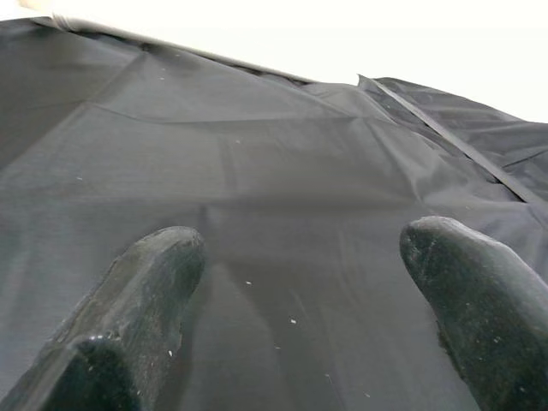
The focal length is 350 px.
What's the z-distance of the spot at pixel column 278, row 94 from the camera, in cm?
Around 31.9 cm
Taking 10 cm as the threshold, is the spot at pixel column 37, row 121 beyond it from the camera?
Yes
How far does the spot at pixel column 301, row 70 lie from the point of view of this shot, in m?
Around 0.452 m
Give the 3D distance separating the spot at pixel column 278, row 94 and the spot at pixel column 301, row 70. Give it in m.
Around 0.155 m
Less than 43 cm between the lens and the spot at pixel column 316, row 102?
Yes
